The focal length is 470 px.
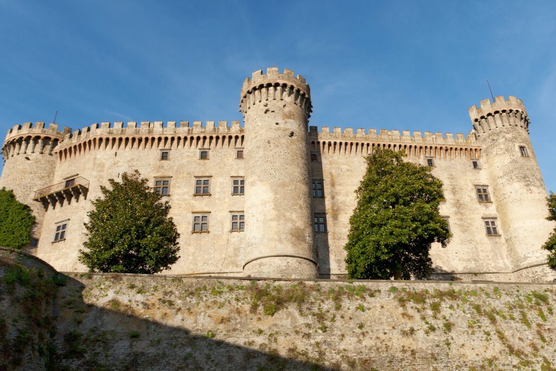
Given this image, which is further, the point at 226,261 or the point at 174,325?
the point at 226,261

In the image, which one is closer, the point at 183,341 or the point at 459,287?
the point at 183,341

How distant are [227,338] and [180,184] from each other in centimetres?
1954

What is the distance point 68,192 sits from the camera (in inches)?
1455

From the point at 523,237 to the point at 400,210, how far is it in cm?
1302

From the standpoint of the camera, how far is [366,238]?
1172 inches

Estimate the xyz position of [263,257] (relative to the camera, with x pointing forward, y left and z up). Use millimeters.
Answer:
(28953, 894, -4484)

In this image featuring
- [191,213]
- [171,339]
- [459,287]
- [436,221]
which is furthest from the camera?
[191,213]

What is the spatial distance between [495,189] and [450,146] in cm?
529

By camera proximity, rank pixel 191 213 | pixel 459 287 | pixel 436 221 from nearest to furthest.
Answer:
pixel 459 287
pixel 436 221
pixel 191 213

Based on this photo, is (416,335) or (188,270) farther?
(188,270)

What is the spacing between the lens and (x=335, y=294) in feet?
72.2

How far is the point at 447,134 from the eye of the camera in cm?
4253

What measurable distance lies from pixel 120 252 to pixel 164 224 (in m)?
3.08

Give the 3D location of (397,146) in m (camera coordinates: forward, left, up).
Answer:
(40.94, -10.51, 3.38)

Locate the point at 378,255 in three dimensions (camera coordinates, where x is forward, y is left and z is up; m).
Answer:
(28.80, -6.22, -4.29)

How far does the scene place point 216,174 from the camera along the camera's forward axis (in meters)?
37.8

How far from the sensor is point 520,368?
2072 centimetres

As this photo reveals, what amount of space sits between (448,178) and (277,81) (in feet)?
56.1

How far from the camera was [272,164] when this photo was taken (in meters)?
32.5

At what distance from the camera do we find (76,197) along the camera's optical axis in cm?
3691

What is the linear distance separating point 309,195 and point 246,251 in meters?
6.00

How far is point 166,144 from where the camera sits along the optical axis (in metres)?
39.0
